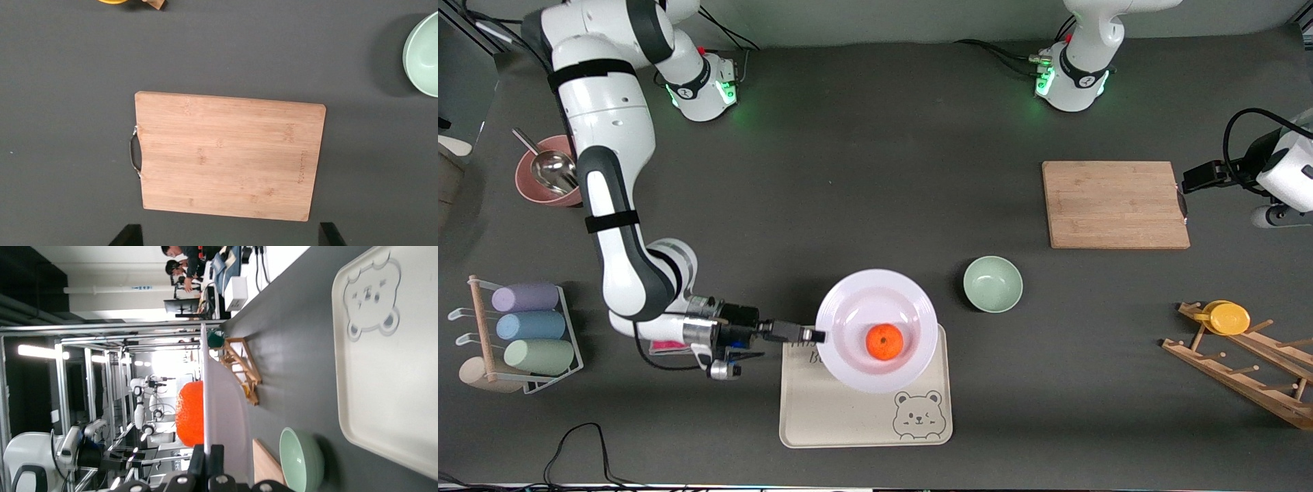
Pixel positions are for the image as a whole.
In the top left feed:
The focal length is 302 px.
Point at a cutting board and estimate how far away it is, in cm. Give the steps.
Location: (228, 167)
Edge pixels: (140, 150), (318, 163)
Span in pixels = √((318 − 140)² + (163 − 150)²) = 178 px
Actual span ≈ 32.8 cm
Distance = focal length × actual span / span in pixels = 302 × 32.8 / 178 = 55.6 cm
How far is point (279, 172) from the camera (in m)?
0.561
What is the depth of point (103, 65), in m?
0.516
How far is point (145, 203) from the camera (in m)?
0.598
